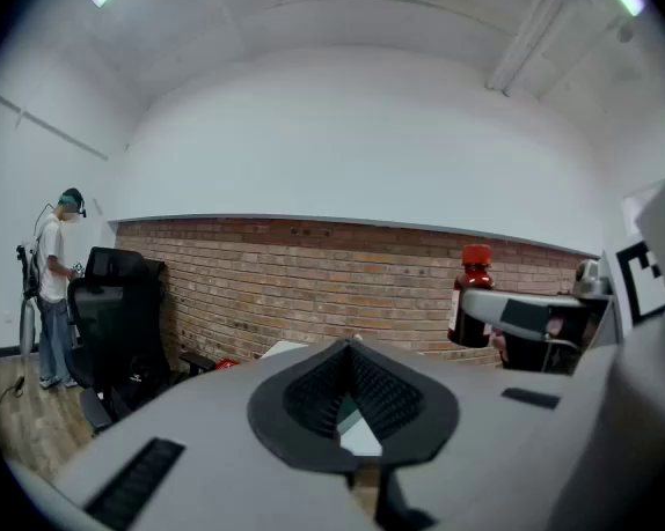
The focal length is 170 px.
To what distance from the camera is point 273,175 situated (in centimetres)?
85.5

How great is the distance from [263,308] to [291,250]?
374 millimetres

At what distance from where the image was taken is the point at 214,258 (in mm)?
1037

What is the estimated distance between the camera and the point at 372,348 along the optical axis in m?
0.10

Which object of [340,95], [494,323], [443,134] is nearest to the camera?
[494,323]

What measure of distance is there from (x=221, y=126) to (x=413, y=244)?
4.997 feet

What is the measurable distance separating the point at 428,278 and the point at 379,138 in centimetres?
81.8

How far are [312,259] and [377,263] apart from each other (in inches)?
13.90

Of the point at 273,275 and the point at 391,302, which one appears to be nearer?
the point at 391,302

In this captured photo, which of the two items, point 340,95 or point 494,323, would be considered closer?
point 494,323

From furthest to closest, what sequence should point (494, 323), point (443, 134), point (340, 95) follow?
1. point (340, 95)
2. point (443, 134)
3. point (494, 323)

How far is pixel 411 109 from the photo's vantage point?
2.487 ft

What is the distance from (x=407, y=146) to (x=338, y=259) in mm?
727

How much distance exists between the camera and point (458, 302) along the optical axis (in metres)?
0.14

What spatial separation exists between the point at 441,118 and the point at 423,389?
1300 mm

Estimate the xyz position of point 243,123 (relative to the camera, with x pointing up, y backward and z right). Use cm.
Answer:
(94.5, -90.6, -61.6)

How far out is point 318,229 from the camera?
0.96 metres

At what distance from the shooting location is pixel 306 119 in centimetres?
84.7

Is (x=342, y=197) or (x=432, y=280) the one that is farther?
(x=432, y=280)

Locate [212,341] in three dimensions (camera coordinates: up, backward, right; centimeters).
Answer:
(-51.7, -101.7, -80.4)

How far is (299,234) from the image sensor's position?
38.28 inches

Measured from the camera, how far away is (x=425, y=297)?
87.6 centimetres

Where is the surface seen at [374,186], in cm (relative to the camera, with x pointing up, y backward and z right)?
(38.5, -78.7, 20.4)
